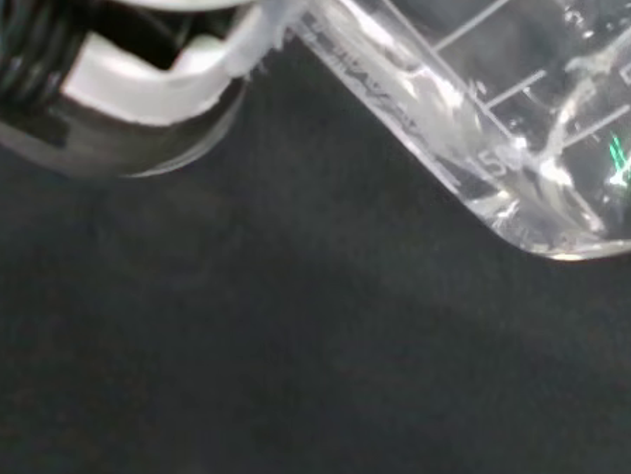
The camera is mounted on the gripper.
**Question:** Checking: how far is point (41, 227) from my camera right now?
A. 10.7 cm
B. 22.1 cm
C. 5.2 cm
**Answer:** B.

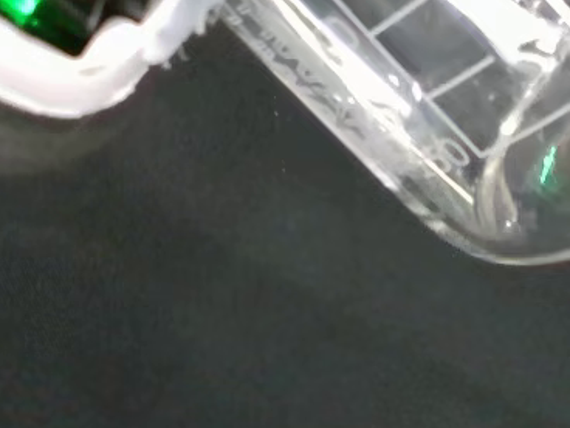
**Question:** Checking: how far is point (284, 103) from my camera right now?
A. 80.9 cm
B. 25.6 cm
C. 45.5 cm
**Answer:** B.

